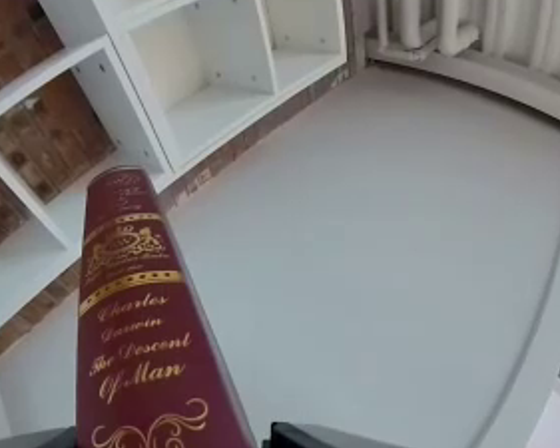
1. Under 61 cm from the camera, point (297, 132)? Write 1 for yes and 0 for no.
0
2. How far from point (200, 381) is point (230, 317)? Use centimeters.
62.2 cm or so.
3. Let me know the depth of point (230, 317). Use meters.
Approximately 0.671 m.
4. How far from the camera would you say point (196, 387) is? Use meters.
0.076 m, roughly.
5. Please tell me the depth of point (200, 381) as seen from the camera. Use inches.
It's roughly 3.1 in from the lens.
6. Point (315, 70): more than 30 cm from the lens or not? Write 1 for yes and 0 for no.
1
